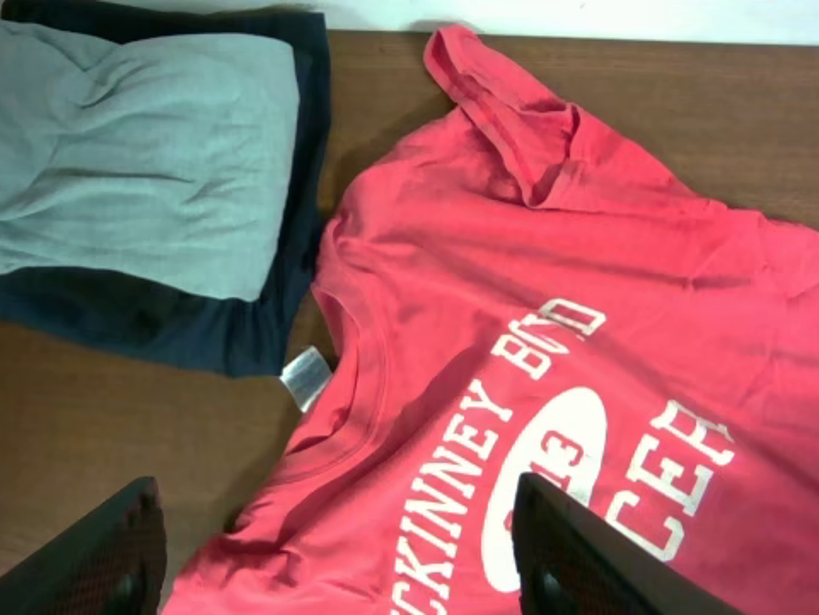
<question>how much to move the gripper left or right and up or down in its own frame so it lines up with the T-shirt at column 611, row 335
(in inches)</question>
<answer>The gripper should go 7.5 in right and 4.6 in down.</answer>
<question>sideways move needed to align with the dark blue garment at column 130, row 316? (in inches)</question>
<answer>From here, 5.5 in left.</answer>
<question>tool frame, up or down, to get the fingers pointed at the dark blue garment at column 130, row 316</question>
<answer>Move the gripper down.</answer>
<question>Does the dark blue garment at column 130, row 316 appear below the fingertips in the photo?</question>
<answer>No.</answer>
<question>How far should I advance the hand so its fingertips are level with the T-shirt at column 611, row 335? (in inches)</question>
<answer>I'd say 10.7 in.</answer>
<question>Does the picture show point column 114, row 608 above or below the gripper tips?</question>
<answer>In the picture, point column 114, row 608 is below the gripper tips.</answer>
